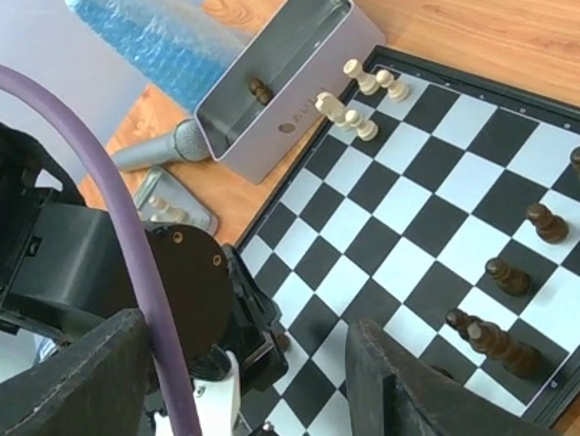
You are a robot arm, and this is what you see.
(1) At what distance from the camera does the spot at <79, 169> appear in centimeters? Tell me briefly.
Solution: I'd estimate 96.5 cm.
(2) does the spot at <159, 48> exceed 160 cm in distance from the camera
Answer yes or no.
Solution: no
(3) Is the spot at <204, 257> less than 15 cm out from the lens? Answer yes or no.
Solution: no
(4) Which one is deeper in the image, the spot at <411, 5> or the spot at <251, 72>? Tell me briefly.
Solution: The spot at <251, 72> sits farther back.
(5) whats closer to the camera the spot at <391, 73> or the spot at <143, 82>
Tell me briefly.
Solution: That would be the spot at <391, 73>.
